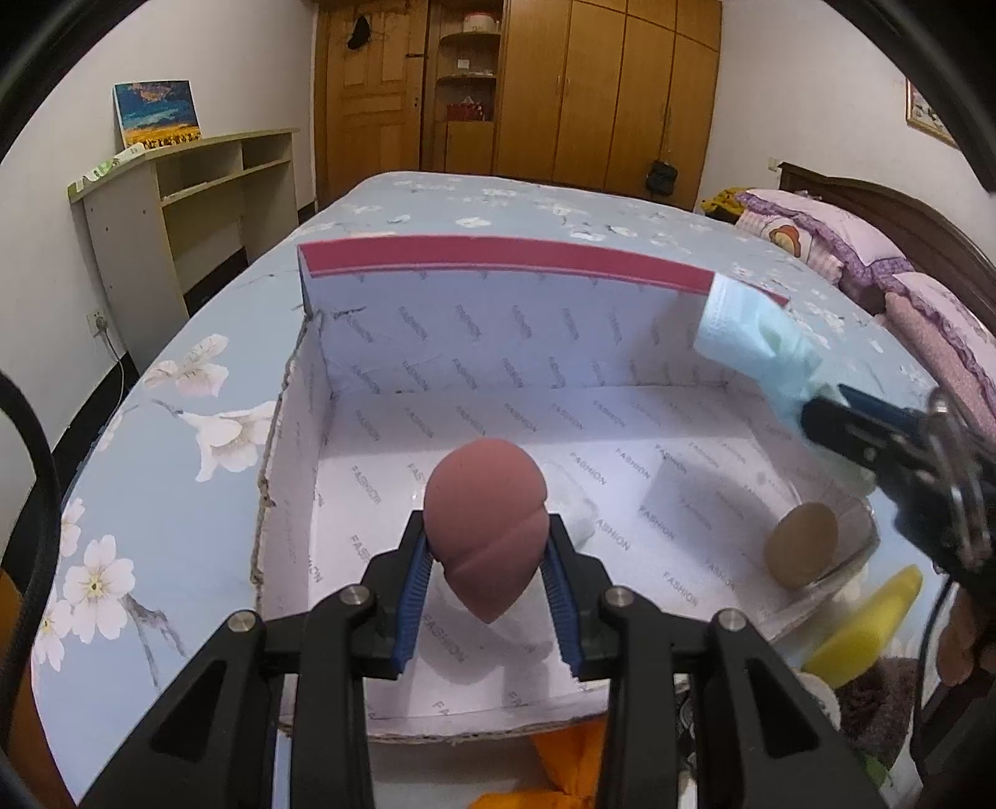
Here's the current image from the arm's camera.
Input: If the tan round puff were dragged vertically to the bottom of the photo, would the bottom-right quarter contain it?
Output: yes
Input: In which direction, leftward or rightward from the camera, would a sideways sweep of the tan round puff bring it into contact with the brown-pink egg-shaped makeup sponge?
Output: leftward
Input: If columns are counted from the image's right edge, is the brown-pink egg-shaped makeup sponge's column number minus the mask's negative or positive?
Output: positive
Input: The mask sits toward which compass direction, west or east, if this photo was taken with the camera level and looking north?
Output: east
